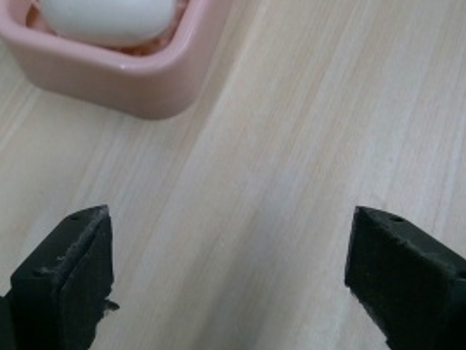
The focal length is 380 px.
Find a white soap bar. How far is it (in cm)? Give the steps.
Location: (116, 23)
Edges: (47, 23), (170, 23)
Apparent size = 170 - 47 = 123 px
True size ≈ 4.6 cm
Distance = focal length * true size / apparent size = 380 * 4.6 / 123 = 14.2 cm
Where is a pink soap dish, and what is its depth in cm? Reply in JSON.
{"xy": [148, 85], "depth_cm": 14.2}
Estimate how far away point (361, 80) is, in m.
0.167
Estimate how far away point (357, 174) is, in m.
0.157
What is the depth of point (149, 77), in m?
0.138
